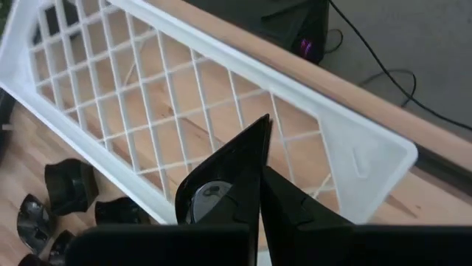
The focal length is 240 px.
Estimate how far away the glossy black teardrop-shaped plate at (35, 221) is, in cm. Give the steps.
Physical span ~ 7.4 cm
Edges: (20, 211), (48, 239)
Apparent span = sqrt((48 - 20)**2 + (239 - 211)**2) = 40 px
Distance = focal length * physical span / apparent span = 240 * 7.4 / 40 = 44.4 cm
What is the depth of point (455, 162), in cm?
24.3
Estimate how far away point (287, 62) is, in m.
0.291
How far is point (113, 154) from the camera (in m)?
0.213
